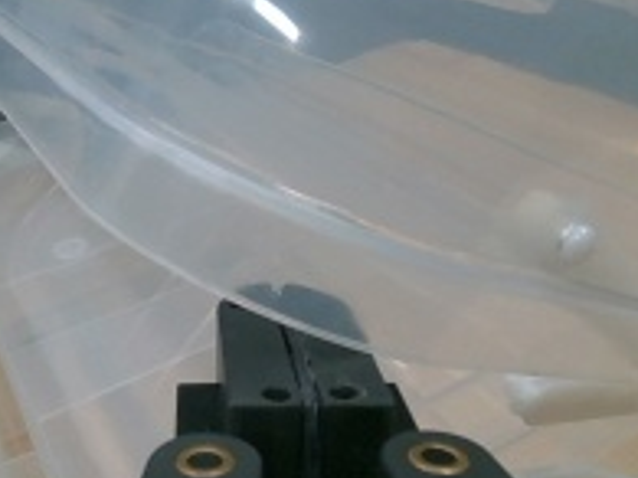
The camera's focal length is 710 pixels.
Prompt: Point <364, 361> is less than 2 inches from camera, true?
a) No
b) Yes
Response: a

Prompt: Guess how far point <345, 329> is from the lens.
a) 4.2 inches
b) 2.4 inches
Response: a

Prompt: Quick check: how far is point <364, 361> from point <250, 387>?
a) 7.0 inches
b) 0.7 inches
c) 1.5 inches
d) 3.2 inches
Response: b

